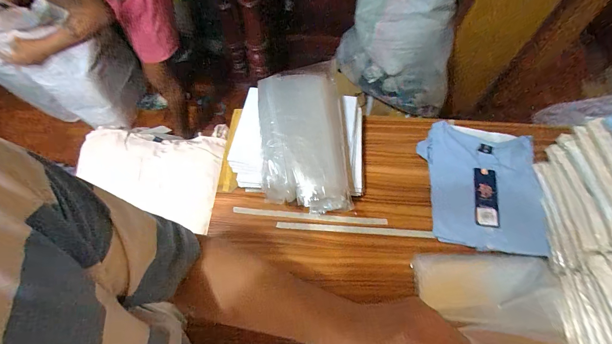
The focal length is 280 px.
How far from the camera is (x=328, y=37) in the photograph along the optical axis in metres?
1.698

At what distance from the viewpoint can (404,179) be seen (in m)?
0.621

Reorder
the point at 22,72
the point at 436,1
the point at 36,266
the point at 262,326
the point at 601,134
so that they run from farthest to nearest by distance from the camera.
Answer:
the point at 22,72 → the point at 436,1 → the point at 601,134 → the point at 262,326 → the point at 36,266

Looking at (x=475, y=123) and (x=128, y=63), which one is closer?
(x=475, y=123)

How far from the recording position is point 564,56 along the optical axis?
1291mm

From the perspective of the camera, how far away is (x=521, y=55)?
1322mm

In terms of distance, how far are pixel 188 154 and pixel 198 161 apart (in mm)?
44

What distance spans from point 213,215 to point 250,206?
0.078 m

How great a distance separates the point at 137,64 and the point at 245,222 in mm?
983

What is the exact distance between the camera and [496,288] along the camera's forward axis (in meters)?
0.507

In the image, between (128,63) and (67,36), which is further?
(128,63)

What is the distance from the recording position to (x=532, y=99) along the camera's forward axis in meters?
1.456

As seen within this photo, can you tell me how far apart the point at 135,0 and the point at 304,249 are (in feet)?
3.033

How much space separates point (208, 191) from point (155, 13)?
2.047ft

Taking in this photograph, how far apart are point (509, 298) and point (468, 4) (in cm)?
117.5

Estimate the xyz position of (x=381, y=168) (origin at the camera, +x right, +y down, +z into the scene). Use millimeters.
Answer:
(169, -8, 633)

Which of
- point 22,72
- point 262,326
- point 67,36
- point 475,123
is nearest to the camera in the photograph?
point 262,326

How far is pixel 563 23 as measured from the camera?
1184 millimetres

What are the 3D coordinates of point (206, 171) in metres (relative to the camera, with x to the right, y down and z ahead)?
(-0.303, -0.001, 0.864)

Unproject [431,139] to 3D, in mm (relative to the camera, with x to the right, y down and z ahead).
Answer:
(274, -72, 620)

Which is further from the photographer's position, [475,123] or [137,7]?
[137,7]

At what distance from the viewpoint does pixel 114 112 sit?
1.387 meters

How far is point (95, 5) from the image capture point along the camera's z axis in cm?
78.8
